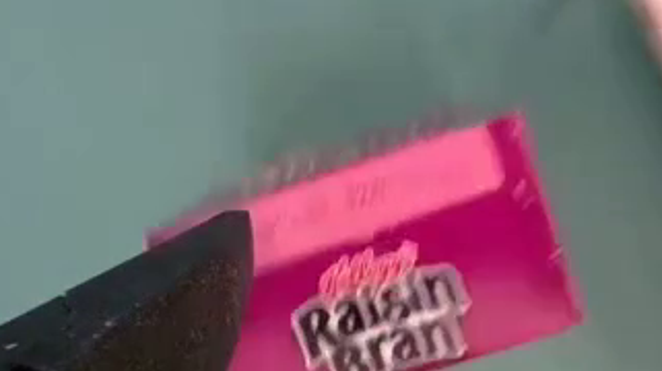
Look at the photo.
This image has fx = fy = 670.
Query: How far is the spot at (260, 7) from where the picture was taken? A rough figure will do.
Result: 0.24 meters
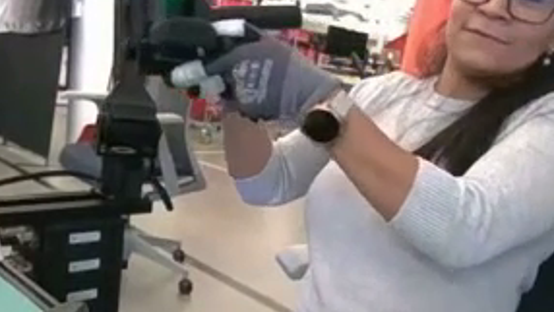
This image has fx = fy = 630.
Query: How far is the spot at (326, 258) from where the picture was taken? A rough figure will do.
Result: 0.72 meters
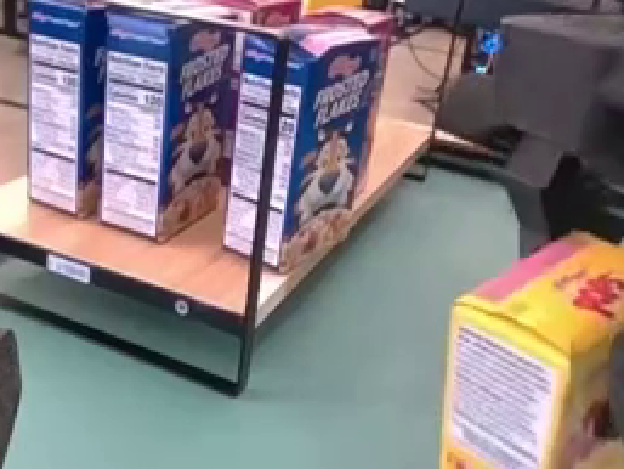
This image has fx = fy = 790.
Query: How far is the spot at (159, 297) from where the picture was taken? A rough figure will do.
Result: 0.38 meters
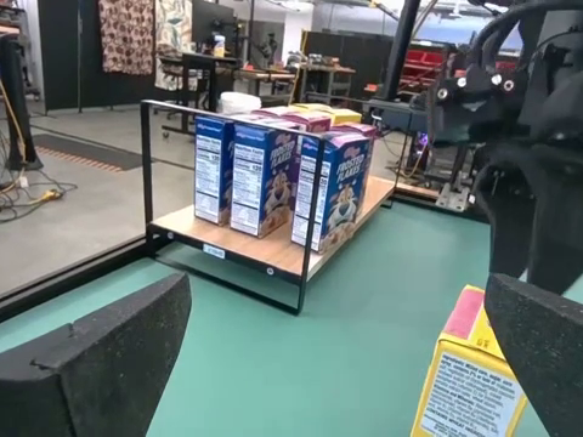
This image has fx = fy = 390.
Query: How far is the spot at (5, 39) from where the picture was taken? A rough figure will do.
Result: 2.73 meters
